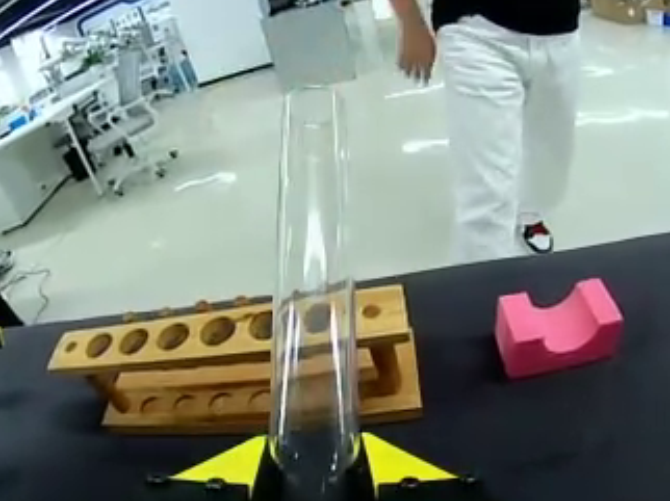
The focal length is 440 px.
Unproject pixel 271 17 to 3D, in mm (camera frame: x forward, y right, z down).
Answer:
(3309, -520, -1971)

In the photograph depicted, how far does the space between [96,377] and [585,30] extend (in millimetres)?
5525

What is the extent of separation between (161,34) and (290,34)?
7.774 feet

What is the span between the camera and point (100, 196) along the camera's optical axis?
2948 millimetres

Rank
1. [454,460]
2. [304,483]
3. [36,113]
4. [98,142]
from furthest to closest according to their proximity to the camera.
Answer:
[36,113] → [98,142] → [454,460] → [304,483]

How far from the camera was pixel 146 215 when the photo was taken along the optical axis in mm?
2453

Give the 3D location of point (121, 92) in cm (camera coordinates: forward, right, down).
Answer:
(281.0, -154.6, -118.4)

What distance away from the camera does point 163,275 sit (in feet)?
6.215

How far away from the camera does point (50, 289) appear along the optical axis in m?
2.049

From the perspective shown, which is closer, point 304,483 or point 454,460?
point 304,483

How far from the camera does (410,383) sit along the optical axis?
0.269 m

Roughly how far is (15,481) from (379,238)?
5.192 ft

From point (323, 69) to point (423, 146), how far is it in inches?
67.23

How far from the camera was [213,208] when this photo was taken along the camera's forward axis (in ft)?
7.520

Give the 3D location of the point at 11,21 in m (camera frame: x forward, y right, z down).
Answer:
(4.705, -4.905, -3.648)

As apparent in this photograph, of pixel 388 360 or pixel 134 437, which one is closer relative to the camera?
pixel 388 360

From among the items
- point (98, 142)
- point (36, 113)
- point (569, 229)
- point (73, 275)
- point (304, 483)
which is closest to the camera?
point (304, 483)

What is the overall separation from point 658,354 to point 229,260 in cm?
176.0

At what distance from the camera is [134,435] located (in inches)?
11.43

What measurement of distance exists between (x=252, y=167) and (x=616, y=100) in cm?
246.1

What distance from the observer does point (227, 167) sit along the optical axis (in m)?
2.683

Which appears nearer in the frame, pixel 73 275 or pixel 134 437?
pixel 134 437

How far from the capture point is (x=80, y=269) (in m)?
2.146
